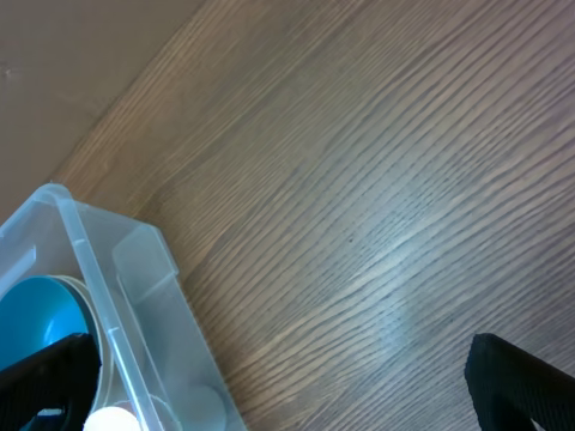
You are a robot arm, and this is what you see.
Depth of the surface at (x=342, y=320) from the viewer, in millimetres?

It's about 354 mm away.

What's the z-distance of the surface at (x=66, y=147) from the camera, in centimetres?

About 52.4 cm from the camera.

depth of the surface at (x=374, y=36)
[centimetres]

37.9 cm.

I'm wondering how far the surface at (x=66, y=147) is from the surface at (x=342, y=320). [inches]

Close to 17.2 in.

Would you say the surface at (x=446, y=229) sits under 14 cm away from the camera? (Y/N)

N

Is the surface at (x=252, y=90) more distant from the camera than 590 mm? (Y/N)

N

